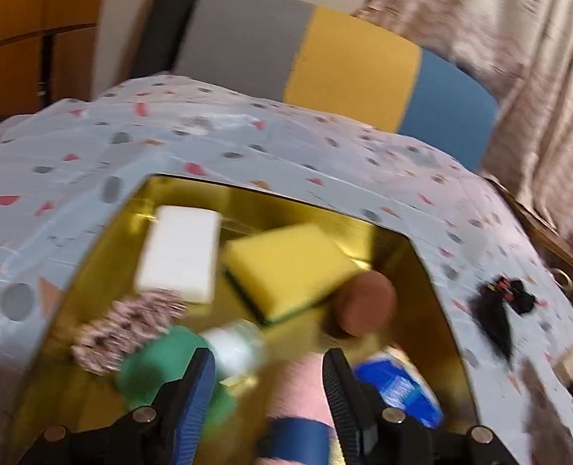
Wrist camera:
Answer this for the image: the surface at (492, 213) closer to the camera than the surface at (397, 144)? Reply YES or NO.
YES
Would the surface at (441, 81) be farther from the viewpoint than the surface at (271, 307)? Reply YES or NO.
YES
closer to camera: the surface at (500, 287) or the surface at (495, 129)?
the surface at (500, 287)
